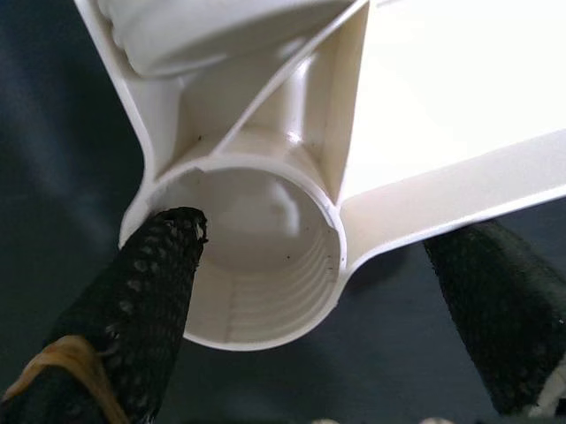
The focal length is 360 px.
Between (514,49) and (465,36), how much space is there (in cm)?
1.7

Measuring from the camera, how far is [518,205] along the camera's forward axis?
8.1 cm

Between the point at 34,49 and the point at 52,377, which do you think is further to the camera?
the point at 34,49

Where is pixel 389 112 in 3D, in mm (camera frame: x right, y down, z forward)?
(31, -28, 105)

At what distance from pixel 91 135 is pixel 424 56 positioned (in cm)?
10.1

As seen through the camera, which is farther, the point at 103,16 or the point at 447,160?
the point at 447,160

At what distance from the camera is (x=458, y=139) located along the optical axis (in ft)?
0.354

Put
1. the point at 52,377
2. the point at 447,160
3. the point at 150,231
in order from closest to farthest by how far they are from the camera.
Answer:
the point at 52,377
the point at 150,231
the point at 447,160

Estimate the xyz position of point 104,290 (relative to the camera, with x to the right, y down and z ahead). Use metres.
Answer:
(-0.032, 0.015, 0.063)

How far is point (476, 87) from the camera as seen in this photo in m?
0.104

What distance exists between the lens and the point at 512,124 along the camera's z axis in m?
0.108

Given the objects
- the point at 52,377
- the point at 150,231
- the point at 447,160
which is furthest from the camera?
the point at 447,160

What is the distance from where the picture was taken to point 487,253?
0.070 meters

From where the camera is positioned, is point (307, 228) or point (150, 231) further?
point (307, 228)

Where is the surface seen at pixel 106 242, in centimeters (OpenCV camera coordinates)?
(-6.3, 1.3, 12.6)

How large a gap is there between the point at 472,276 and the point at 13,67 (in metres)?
0.128

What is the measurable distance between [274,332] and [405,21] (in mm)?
93

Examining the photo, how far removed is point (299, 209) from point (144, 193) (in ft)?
0.166

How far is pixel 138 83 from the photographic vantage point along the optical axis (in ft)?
0.240

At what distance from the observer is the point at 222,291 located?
11.3 cm

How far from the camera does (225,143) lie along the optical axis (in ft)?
0.276

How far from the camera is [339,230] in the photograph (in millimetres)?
85
